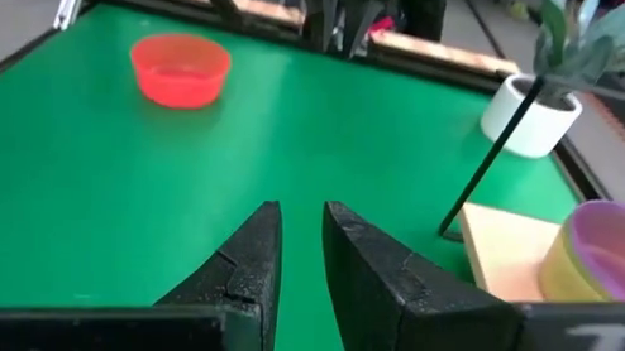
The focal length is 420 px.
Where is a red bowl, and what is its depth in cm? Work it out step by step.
Location: (181, 62)
Opposite edges: (136, 71), (228, 71)
Size in pixels = 228 - 136 = 92 px
Actual size ≈ 10.3 cm
Depth = focal length * actual size / size in pixels = 420 * 10.3 / 92 = 47.0 cm
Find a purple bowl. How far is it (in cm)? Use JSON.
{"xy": [623, 241], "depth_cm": 30.2}
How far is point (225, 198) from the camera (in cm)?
37.5
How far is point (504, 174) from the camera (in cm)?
48.3
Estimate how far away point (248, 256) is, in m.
0.074
